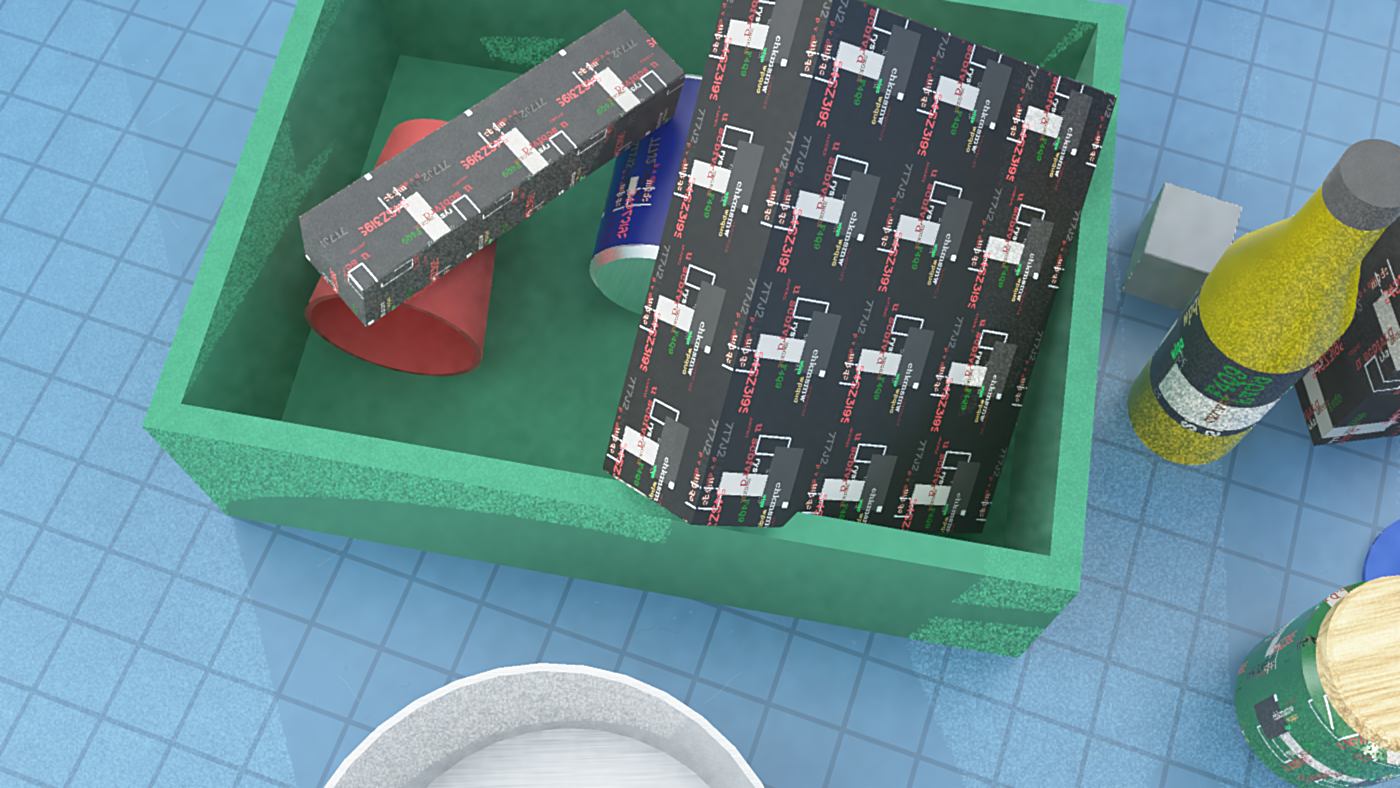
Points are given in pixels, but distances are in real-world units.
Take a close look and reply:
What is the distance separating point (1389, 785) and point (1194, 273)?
26.3 centimetres

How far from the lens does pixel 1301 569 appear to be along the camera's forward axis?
71.0cm

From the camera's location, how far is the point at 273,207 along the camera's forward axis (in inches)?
26.72

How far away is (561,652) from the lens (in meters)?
0.69

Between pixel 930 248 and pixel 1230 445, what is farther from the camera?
pixel 1230 445

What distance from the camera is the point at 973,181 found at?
0.60 m

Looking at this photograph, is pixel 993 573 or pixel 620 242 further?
pixel 620 242

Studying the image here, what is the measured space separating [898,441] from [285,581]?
31.3 cm

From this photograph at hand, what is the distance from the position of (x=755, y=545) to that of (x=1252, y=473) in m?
0.29

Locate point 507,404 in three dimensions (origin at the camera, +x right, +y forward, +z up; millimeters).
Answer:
(-100, 741, -5)

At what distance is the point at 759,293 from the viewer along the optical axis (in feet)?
1.79

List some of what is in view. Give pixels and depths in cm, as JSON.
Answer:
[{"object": "bottle", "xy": [1265, 313], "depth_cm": 59.7}, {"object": "box", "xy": [490, 167], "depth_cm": 65.0}]

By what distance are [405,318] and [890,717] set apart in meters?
0.32

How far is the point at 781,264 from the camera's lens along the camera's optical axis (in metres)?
0.55

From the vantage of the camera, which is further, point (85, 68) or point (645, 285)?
point (85, 68)

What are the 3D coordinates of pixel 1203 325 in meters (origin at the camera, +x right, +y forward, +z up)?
(0.224, 0.635, 0.031)

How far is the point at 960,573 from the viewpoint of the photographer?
1.930ft

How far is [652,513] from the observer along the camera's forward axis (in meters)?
0.59
